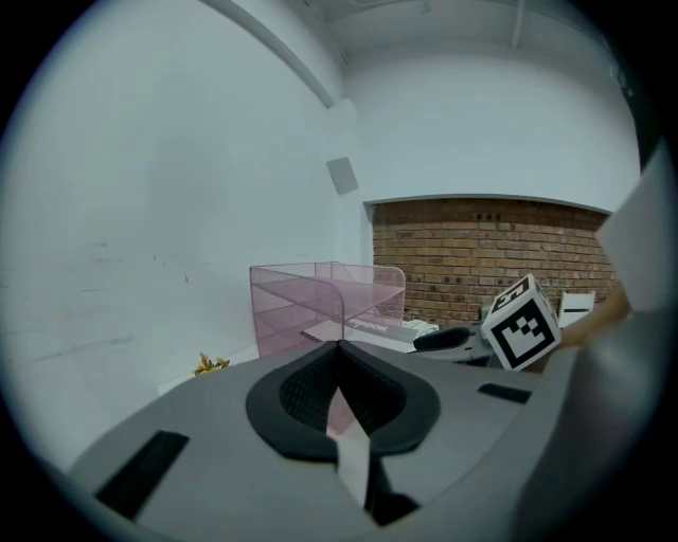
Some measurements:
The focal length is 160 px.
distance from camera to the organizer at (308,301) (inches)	8.7
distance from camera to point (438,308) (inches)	36.3
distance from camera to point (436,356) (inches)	6.7
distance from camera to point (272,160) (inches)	20.4
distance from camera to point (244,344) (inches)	17.5
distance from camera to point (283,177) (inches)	22.7
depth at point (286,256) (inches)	24.5
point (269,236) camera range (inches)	21.4
